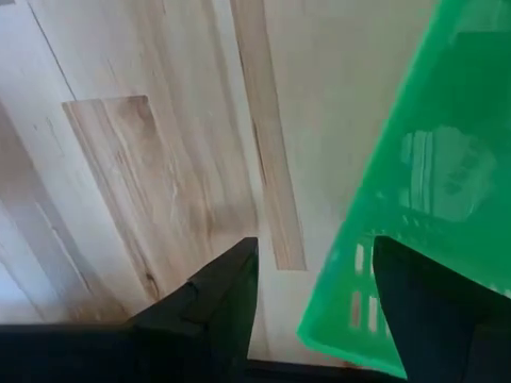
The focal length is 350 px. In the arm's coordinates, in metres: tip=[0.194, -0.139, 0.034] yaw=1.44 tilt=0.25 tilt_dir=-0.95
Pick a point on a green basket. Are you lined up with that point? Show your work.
Green basket: pixel (493, 187)
Spot straight below the gripper: (333, 179)
Offset right in the picture ≈ 0.067 m
Offset up in the picture ≈ 0.001 m
Picture right, in the arm's axes = (cos(yaw), sin(yaw)) = (cos(1.44), sin(1.44)) = (0.130, 0.991)
Picture up, in the arm's axes = (-sin(yaw), cos(yaw)) = (-0.991, 0.130)
Move = offset right × picture right + offset up × picture up = 0.067 × (0.130, 0.991) + 0.001 × (-0.991, 0.130) = (0.008, 0.067) m
New position = tip + move = (0.194, -0.139) + (0.008, 0.067) = (0.202, -0.072) m
Length of the move = √(0.008² + 0.067²) = 0.067 m
Lined up (within 0.02 m)? 0.067 ≥ 0.02, so no
